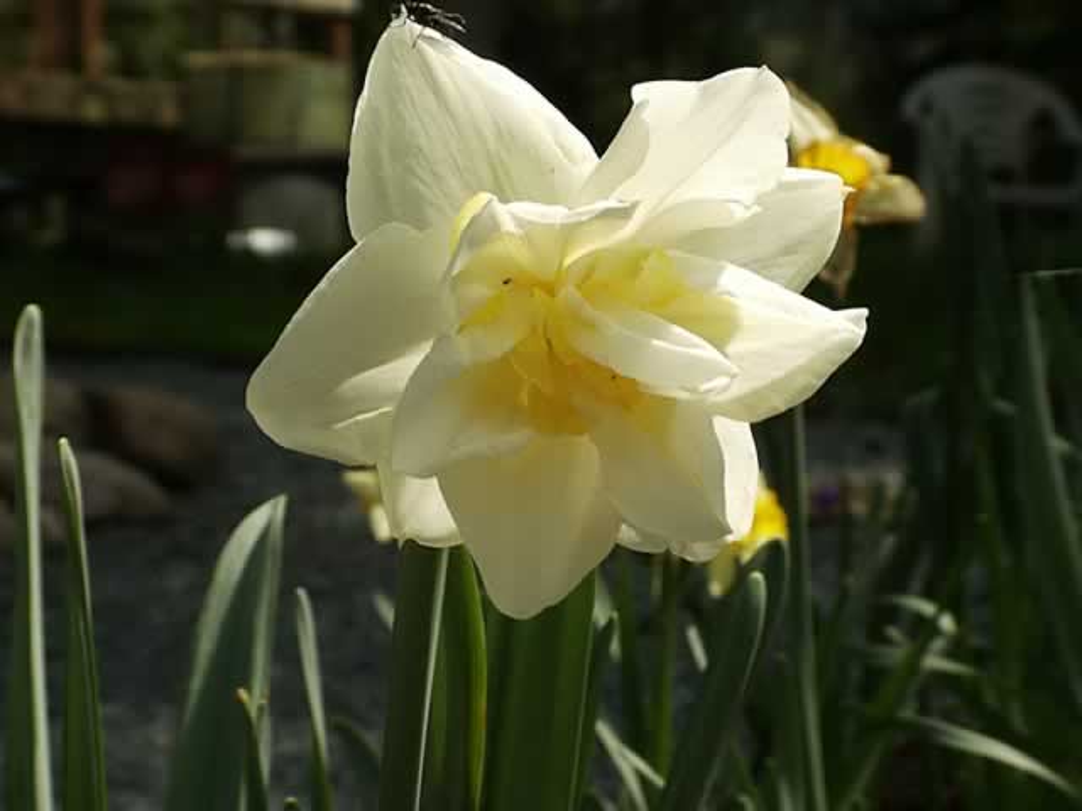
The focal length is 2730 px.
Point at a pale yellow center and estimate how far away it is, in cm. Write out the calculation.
Location: (551, 321)
Endpoints: (460, 304), (700, 315)
Size in the image = √((700 − 460)² + (315 − 304)²) = 240 px
Actual size ≈ 3.5 cm
Distance from the camera = focal length × actual size ÷ size in the image = 2730 × 3.5 ÷ 240 = 39.8 cm
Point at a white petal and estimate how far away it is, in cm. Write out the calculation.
Location: (452, 136)
Endpoints: (354, 127), (592, 149)
Size in the image = √((592 − 354)² + (149 − 127)²) = 239 px
Actual size ≈ 3.6 cm
Distance from the camera = focal length × actual size ÷ size in the image = 2730 × 3.6 ÷ 239 = 41.1 cm
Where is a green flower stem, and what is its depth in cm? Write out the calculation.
Location: (665, 666)
Endpoints: (660, 772), (670, 555)
Size in the image = √((670 − 660)² + (772 − 555)²) = 217 px
Actual size ≈ 5.4 cm
Distance from the camera = focal length × actual size ÷ size in the image = 2730 × 5.4 ÷ 217 = 67.9 cm
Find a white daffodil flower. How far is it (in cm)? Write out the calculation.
Location: (558, 315)
Endpoints: (264, 426), (842, 203)
Size in the image = √((842 − 264)² + (426 − 203)²) = 620 px
Actual size ≈ 9.2 cm
Distance from the camera = focal length × actual size ÷ size in the image = 2730 × 9.2 ÷ 620 = 40.5 cm
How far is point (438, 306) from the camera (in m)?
0.408
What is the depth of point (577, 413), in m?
0.401
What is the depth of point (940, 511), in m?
0.889
